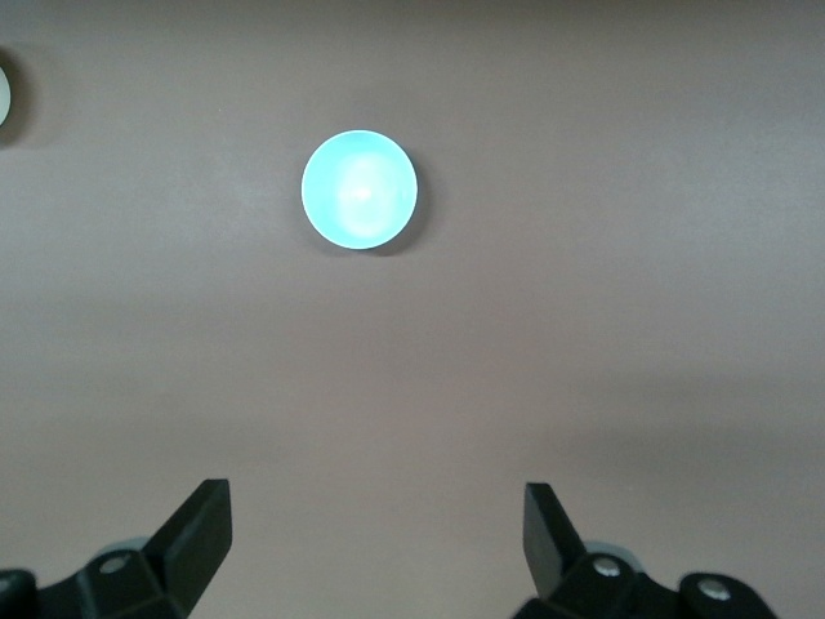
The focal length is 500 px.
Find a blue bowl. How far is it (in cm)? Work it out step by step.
Position in the image: (359, 186)
Opposite edges: (359, 130), (359, 248)
Size in pixels = 248 - 130 = 118 px
True size ≈ 12.2 cm
Depth = focal length * true size / size in pixels = 500 * 12.2 / 118 = 51.7 cm
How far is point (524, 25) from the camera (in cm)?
52.3
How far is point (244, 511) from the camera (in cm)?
60.3
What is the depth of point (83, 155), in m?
0.579
